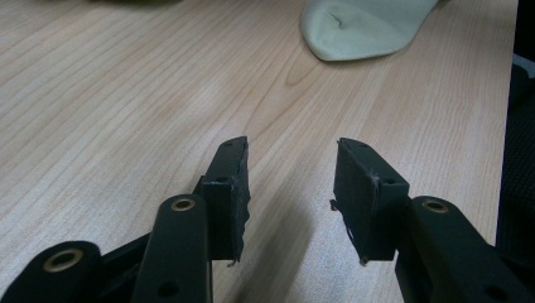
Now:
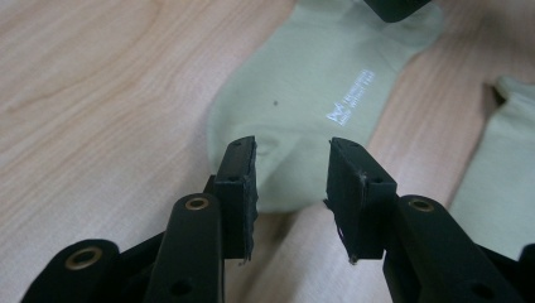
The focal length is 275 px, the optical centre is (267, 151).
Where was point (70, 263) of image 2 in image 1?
on the gripper
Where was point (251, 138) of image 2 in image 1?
on the gripper
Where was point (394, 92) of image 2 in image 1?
out of view
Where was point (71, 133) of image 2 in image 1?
out of view
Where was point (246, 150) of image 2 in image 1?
on the gripper
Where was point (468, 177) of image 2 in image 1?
out of view
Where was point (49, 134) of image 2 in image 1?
out of view
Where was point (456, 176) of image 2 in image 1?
out of view
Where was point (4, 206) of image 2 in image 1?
out of view
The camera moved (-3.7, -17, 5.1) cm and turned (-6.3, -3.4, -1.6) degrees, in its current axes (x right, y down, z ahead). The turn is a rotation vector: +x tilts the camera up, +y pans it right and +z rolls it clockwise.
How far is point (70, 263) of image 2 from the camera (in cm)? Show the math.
In image 1: it moves with the camera, so can't triangulate
Depth by eye ≈ 5.4 cm
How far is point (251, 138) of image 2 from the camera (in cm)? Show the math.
In image 1: it moves with the camera, so can't triangulate
Depth by eye ≈ 10.0 cm
